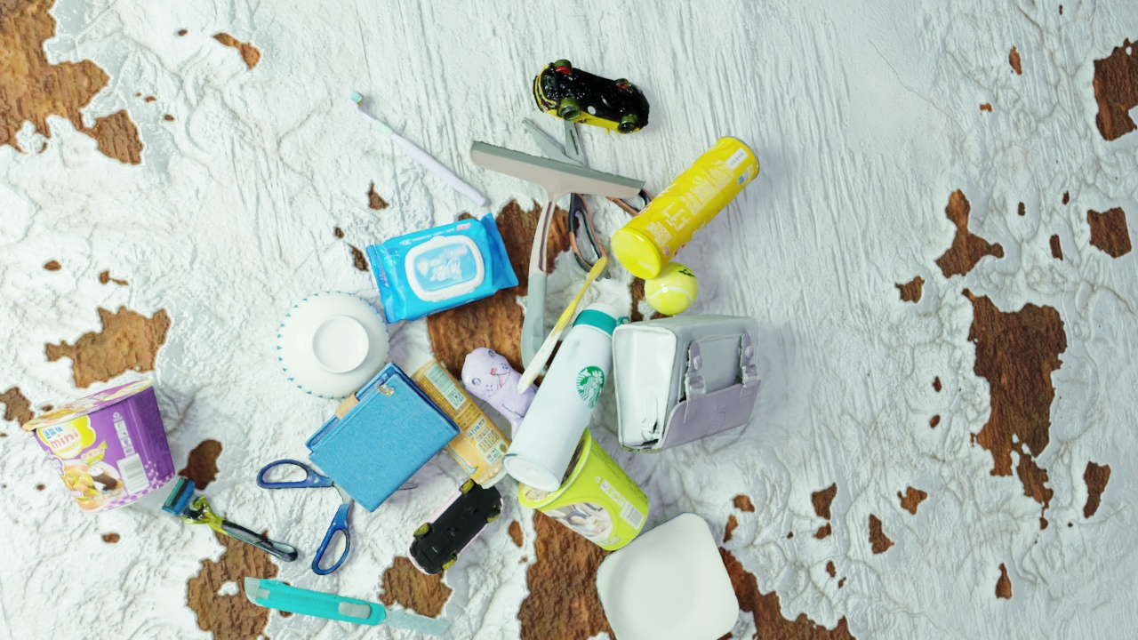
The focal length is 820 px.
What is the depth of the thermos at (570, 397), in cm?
90.7
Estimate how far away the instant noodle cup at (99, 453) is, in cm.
76.2
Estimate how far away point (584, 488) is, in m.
0.873
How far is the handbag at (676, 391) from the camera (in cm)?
94.8
